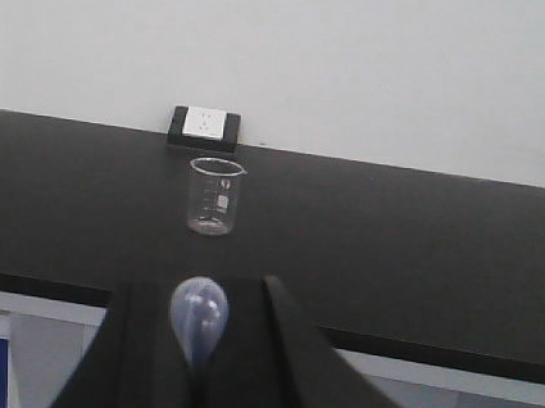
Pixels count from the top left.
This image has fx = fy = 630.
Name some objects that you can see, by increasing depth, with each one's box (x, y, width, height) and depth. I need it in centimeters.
1. clear glass beaker: [187, 158, 59, 78], 87.7 cm
2. black and white power outlet: [168, 106, 73, 47], 136.9 cm

